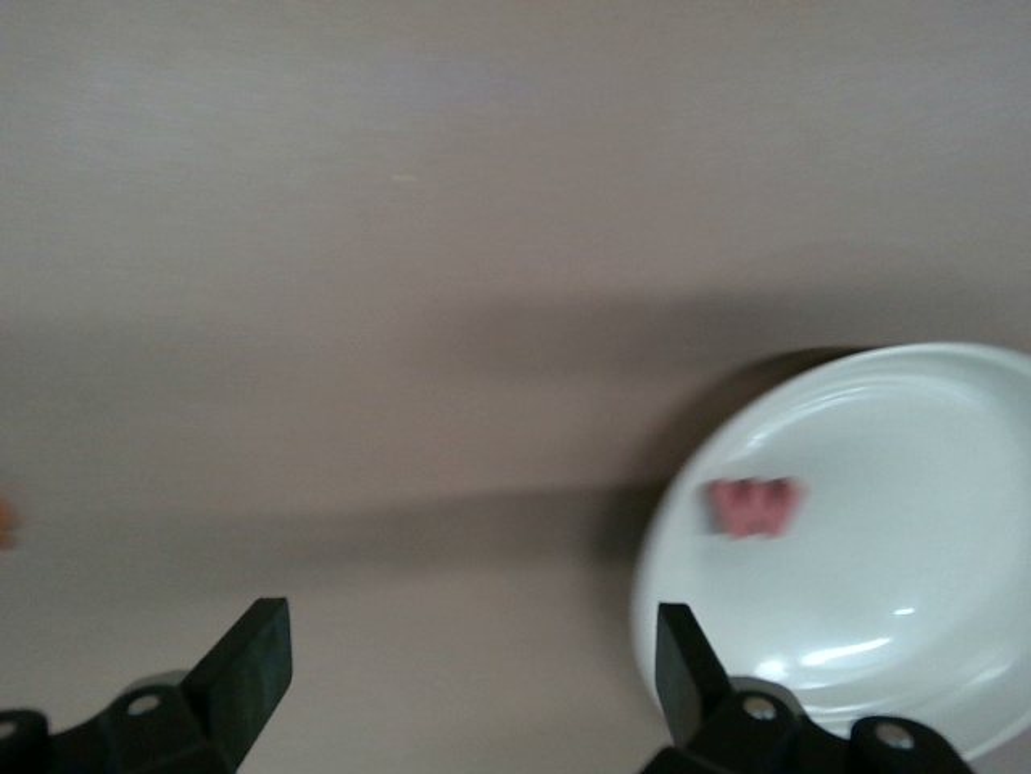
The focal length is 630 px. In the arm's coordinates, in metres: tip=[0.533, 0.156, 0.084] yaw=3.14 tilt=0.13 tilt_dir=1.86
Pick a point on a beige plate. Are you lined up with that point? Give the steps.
Beige plate: at (919, 647)
Spot straight below the gripper: (481, 484)
Error right in the picture ≈ 0.193 m
Error up in the picture ≈ -0.084 m
Picture right, in the arm's axes = (cos(yaw), sin(yaw)) = (cos(3.14), sin(3.14)) = (-1.000, 0.002)
Picture up, in the arm's axes = (-sin(yaw), cos(yaw)) = (-0.002, -1.000)
Move = error right × picture right + error up × picture up = 0.193 × (-1.000, 0.002) + (-0.084) × (-0.002, -1.000) = (-0.193, 0.084) m
Target = tip + move = (0.533, 0.156) + (-0.193, 0.084) = (0.340, 0.240) m
Length of the move = √((-0.193)² + 0.084²) = 0.210 m
Lined up (within 0.02 m)? 0.210 ≥ 0.02, so no
